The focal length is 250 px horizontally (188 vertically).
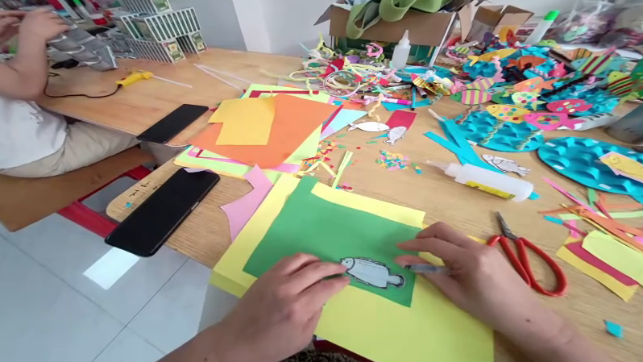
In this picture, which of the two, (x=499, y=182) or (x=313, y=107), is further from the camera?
(x=313, y=107)

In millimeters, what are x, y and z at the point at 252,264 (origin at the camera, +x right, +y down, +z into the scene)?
(-87, 133, 337)

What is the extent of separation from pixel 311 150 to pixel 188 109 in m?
0.354

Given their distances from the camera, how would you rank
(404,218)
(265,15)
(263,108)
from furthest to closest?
(265,15) → (263,108) → (404,218)

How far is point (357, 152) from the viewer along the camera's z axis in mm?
457

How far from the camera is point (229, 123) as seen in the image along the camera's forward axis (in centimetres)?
50.0

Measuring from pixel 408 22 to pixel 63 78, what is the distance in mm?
1068

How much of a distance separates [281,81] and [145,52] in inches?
22.47

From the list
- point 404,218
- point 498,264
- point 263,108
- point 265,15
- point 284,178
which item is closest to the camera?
point 498,264

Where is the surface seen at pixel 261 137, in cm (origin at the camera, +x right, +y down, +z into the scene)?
(-11.6, -11.2, 47.4)

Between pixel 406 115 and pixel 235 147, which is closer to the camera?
pixel 235 147

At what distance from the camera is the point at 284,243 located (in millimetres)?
353

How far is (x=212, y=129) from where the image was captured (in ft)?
1.632

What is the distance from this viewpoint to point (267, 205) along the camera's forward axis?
0.387 m

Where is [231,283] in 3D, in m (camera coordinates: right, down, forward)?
(-0.108, 0.158, 0.326)

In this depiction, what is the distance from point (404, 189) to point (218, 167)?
1.025 ft

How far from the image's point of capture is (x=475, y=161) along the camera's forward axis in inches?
17.56

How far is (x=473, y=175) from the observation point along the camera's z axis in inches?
15.53

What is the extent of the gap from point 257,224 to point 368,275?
0.532ft

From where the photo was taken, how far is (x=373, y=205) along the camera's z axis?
1.267 feet

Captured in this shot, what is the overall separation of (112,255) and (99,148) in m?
5.354

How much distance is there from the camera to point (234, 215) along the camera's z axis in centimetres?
37.9

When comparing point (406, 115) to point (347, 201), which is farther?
point (406, 115)
